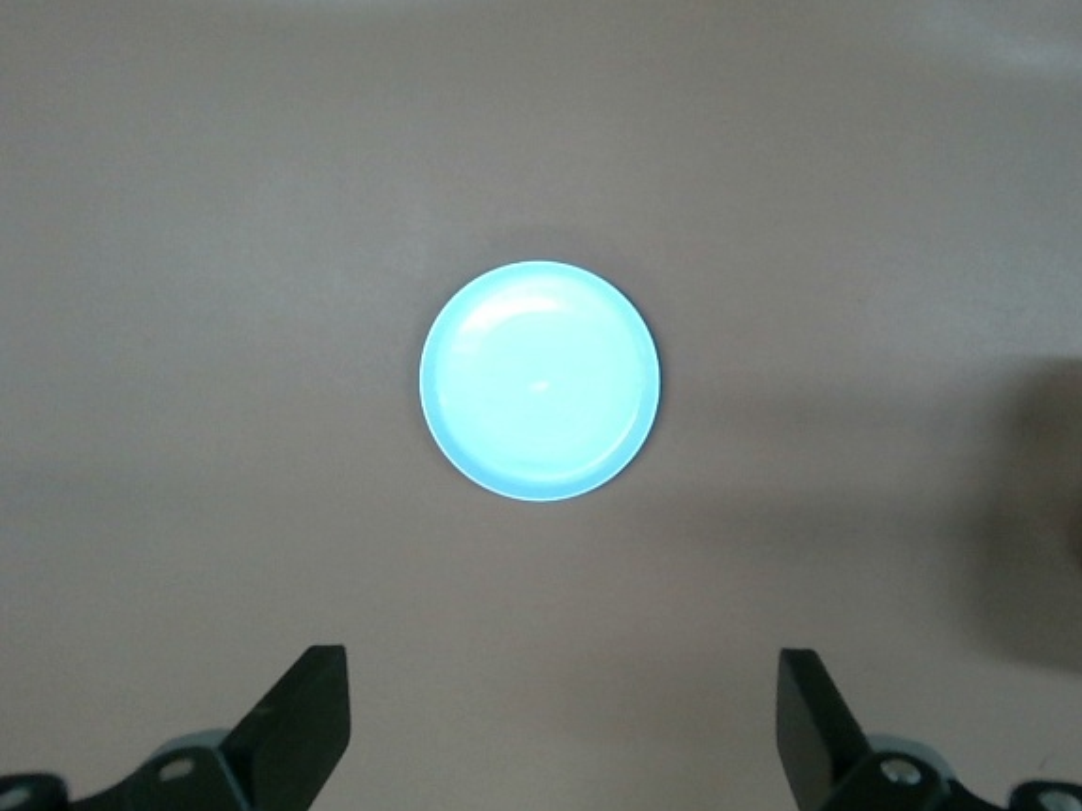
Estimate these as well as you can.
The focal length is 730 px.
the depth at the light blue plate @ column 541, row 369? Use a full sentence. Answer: The z-distance from the camera to the light blue plate @ column 541, row 369 is 58 cm.
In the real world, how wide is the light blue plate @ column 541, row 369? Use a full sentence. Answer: Side to side, the width of the light blue plate @ column 541, row 369 is about 19 cm.
